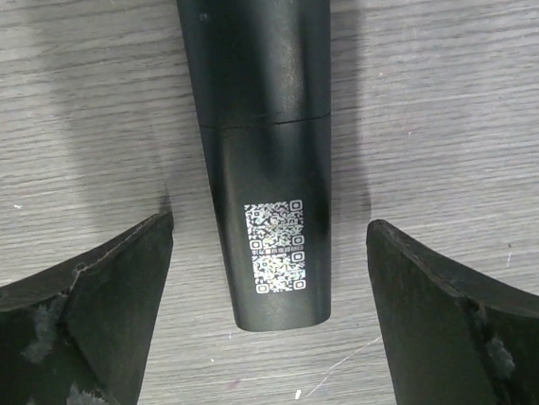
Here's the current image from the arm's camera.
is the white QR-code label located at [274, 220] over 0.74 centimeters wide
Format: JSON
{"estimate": true}
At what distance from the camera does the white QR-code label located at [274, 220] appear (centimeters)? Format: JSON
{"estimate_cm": 13.6}
